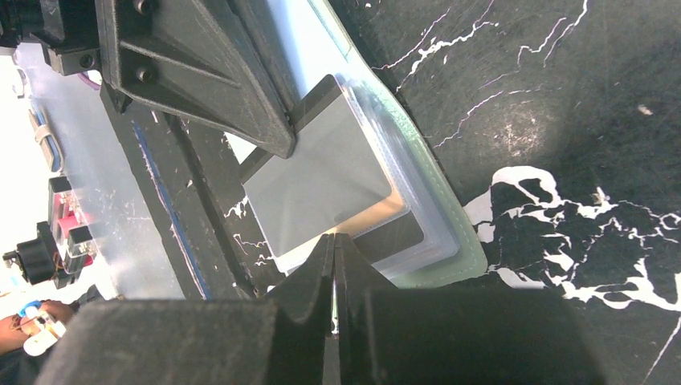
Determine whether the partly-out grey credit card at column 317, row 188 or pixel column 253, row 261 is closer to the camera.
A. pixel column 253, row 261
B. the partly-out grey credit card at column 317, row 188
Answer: B
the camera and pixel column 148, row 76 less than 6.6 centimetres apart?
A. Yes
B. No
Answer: B
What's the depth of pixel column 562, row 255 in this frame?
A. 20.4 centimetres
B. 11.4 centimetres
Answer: B
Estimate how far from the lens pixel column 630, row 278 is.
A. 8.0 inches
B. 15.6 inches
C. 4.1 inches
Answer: C
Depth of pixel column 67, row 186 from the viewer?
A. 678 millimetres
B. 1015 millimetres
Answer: A
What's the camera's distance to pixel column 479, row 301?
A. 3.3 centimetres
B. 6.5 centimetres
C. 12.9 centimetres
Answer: A
